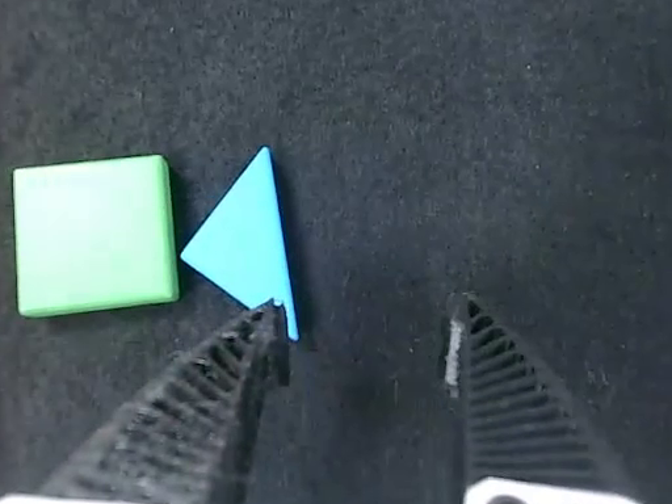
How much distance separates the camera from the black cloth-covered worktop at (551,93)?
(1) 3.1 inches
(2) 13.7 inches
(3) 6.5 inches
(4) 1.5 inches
(3)
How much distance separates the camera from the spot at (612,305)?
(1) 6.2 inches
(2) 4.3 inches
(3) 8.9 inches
(1)
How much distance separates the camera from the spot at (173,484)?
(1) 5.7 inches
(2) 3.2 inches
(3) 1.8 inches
(2)
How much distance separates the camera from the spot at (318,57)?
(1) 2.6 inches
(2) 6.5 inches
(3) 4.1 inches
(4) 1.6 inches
(2)
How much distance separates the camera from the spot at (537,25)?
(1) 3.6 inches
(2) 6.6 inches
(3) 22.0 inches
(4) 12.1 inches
(2)
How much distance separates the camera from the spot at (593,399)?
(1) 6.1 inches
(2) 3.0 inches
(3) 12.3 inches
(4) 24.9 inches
(1)
